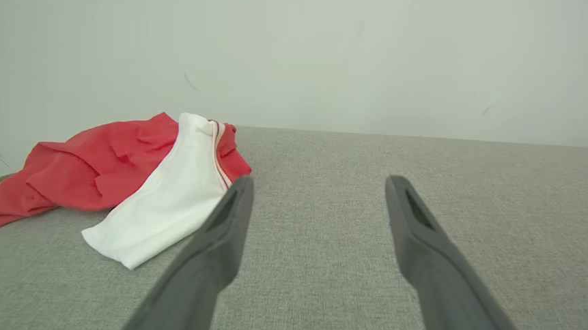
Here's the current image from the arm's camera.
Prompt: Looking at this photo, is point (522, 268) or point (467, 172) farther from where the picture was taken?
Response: My answer is point (467, 172).

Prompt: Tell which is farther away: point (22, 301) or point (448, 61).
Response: Farther: point (448, 61)

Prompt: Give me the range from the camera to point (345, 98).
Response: That's 607 mm.

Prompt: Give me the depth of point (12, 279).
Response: About 240 mm.

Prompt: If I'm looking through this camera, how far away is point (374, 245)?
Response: Looks like 254 mm.

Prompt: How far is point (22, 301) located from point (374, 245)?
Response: I get 241 mm.

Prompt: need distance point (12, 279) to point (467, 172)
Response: Close to 407 mm.

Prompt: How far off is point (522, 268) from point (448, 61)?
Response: 433 mm

